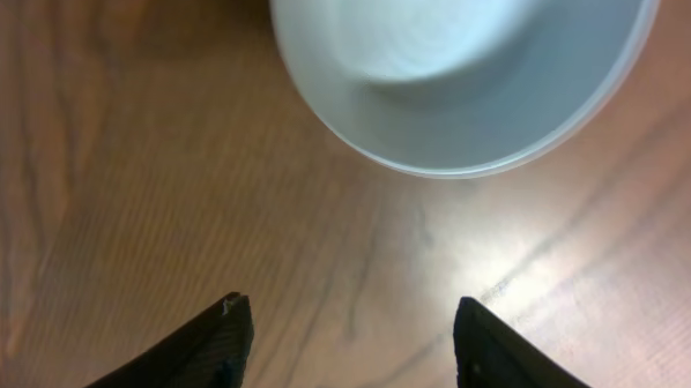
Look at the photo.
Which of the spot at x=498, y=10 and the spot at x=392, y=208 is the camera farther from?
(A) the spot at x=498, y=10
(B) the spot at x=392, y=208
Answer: B
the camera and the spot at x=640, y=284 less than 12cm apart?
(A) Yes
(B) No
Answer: B
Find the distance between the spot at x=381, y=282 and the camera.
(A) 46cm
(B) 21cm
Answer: B
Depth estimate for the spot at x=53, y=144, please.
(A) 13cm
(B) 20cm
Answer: B
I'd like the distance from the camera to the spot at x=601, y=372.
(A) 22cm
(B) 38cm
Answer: A
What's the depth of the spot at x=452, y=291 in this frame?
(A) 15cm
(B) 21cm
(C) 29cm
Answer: B
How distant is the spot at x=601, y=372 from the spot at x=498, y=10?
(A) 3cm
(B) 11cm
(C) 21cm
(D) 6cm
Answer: C
